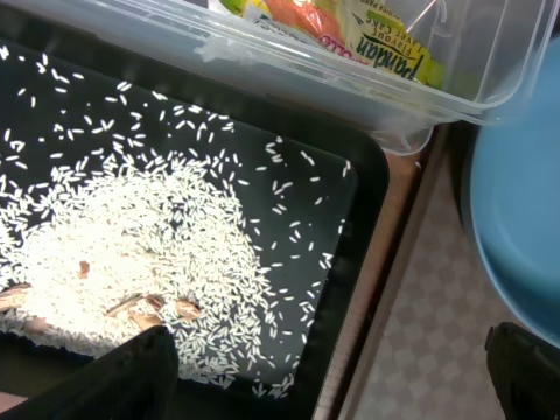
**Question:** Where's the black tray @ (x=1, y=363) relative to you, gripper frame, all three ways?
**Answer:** Left: 189 mm, down: 102 mm, forward: 84 mm.

